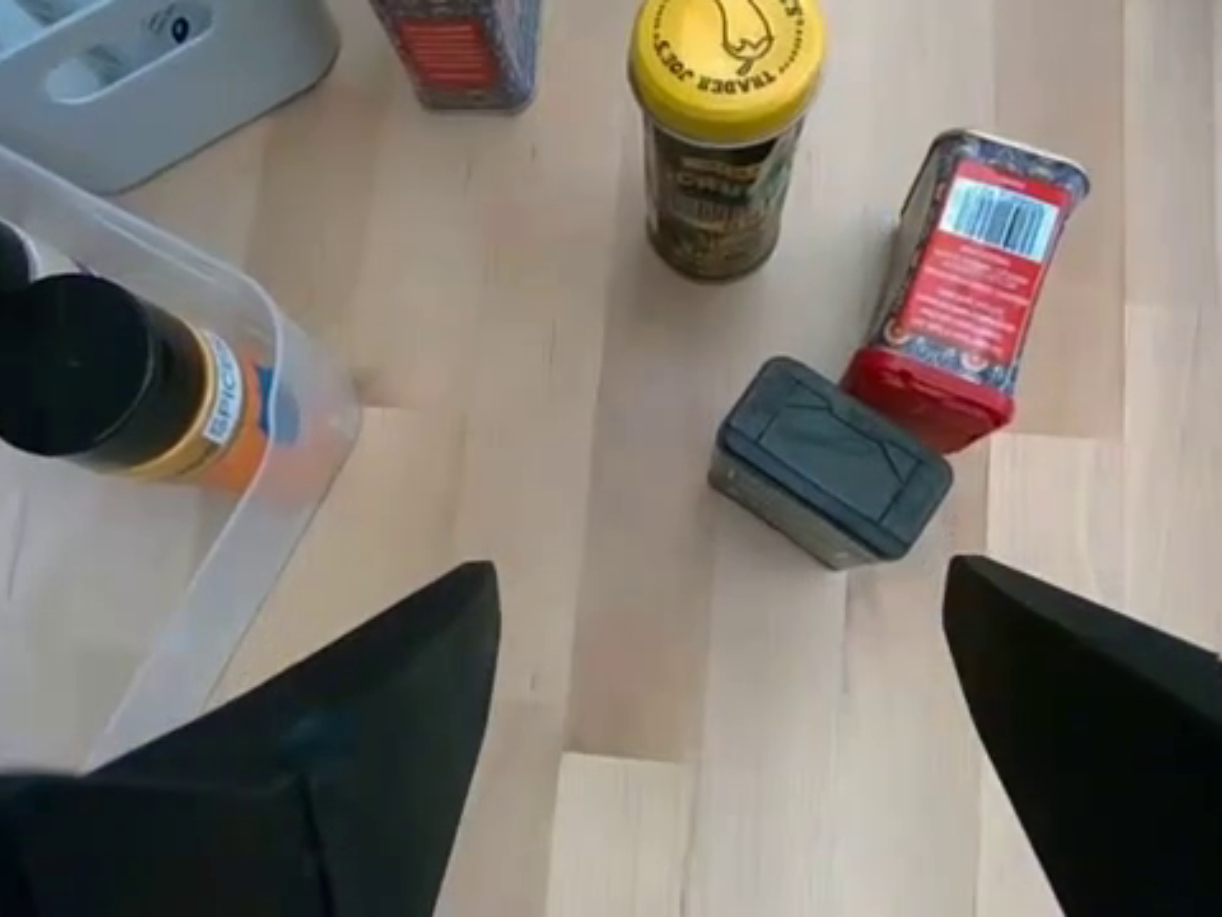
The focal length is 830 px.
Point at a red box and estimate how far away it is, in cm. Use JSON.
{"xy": [968, 255], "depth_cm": 23.5}
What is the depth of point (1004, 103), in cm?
31.5
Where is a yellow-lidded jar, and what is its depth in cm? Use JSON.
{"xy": [724, 115], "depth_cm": 20.4}
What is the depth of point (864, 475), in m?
0.21
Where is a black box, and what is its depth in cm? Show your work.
Location: (831, 464)
Opposite edges: (731, 408), (919, 534)
Apparent span = √((919 - 731)² + (534 - 408)²) = 226 px
Actual span ≈ 5.8 cm
Distance from the camera = focal length · actual span / apparent span = 830 · 5.8 / 226 = 21.3 cm
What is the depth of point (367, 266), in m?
0.32
